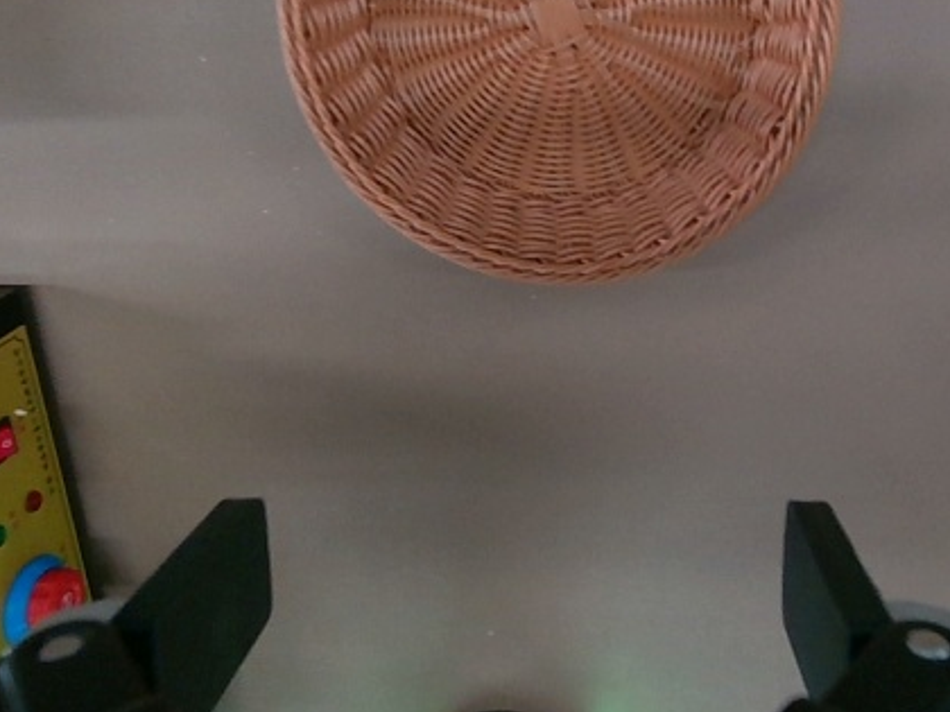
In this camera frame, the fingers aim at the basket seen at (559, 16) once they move up.
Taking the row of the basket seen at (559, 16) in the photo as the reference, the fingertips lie below it.
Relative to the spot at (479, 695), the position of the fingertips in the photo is higher.
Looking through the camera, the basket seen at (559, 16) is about 20 in away.
